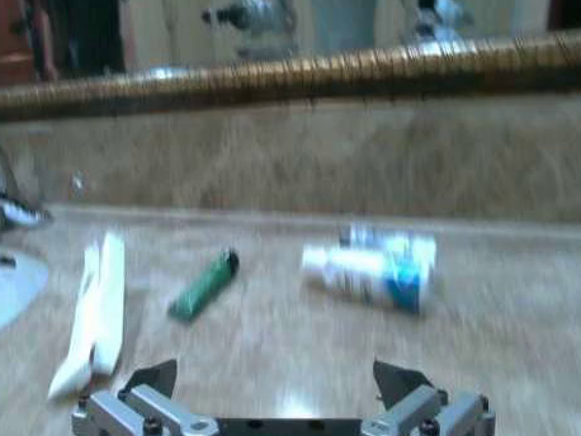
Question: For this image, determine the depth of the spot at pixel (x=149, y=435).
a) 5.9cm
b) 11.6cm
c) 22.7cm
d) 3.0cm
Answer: b) 11.6cm

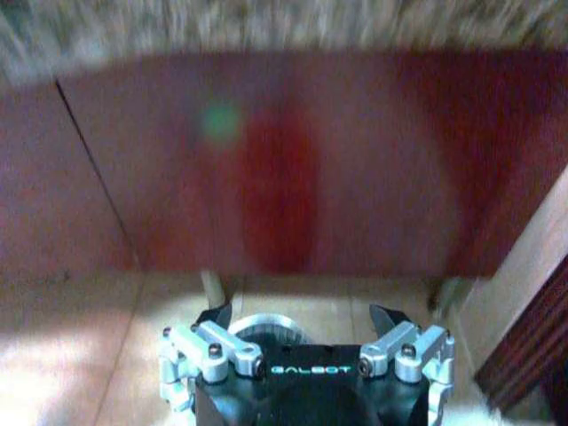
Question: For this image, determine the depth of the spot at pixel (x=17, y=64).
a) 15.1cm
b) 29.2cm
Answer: b) 29.2cm

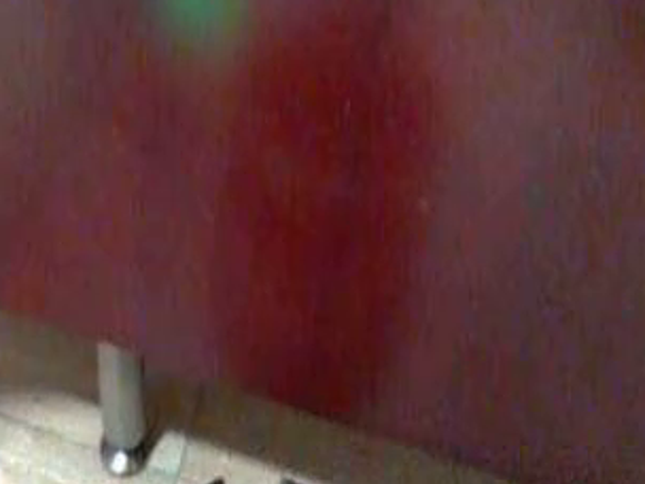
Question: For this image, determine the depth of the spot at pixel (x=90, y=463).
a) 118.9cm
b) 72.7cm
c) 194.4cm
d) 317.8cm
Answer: b) 72.7cm

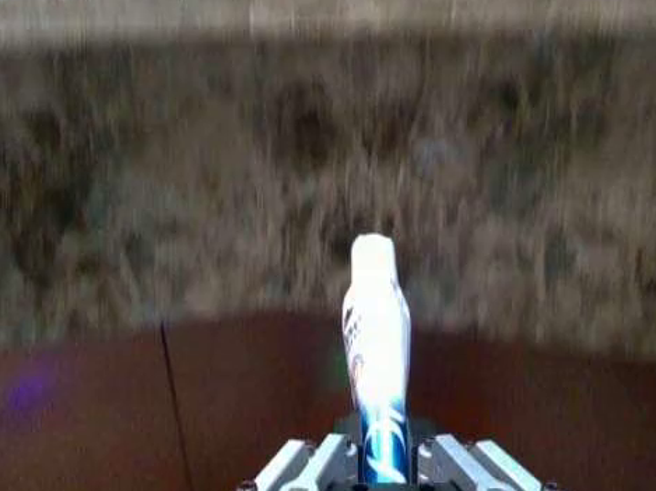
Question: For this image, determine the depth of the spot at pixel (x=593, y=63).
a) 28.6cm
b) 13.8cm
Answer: a) 28.6cm

